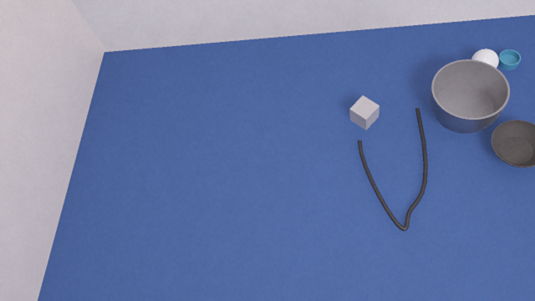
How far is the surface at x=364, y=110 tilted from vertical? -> 90 deg
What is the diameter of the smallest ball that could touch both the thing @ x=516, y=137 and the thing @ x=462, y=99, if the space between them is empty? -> 1.0 cm
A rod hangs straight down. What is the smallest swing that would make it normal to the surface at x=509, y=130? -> 50 deg
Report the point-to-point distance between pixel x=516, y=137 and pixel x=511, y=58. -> 15.9 cm
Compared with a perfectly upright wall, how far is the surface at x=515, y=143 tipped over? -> 90 deg
